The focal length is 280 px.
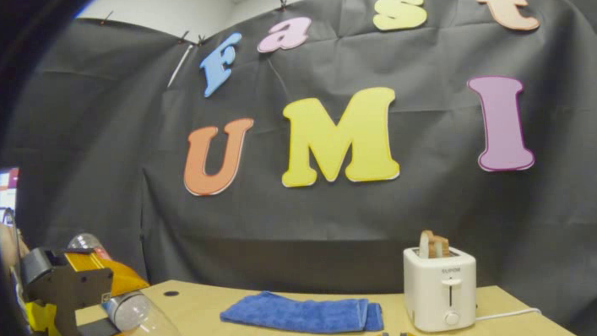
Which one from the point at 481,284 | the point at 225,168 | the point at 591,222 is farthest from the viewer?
the point at 225,168

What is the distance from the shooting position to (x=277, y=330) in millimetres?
486

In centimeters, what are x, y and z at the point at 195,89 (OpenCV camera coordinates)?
(-55.6, -46.0, 126.9)

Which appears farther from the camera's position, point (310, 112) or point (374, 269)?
point (310, 112)

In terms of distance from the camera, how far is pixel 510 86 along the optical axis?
0.54 metres

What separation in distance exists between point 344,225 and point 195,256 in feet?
1.99

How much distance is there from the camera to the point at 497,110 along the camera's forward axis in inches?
21.71

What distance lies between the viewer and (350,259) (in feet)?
2.23

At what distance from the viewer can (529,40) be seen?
0.54 meters

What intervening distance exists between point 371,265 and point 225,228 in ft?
1.64

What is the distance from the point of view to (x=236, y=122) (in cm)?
102.3

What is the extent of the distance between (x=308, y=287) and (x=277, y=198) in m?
0.31

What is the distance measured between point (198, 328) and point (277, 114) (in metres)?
0.76

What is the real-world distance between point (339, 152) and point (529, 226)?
0.57 metres

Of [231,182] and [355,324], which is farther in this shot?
[231,182]

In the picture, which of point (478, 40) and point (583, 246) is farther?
point (478, 40)

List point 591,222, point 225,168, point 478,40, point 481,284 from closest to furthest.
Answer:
point 591,222
point 481,284
point 478,40
point 225,168

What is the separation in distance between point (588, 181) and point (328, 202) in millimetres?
715

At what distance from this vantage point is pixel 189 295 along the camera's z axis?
0.77 meters

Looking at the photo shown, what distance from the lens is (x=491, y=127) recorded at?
0.55 metres

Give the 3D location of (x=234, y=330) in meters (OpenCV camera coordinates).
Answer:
(-0.177, 0.379, 0.492)

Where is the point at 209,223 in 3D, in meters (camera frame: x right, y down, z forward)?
(-0.327, 0.200, 0.920)

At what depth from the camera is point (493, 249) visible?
20.82 inches
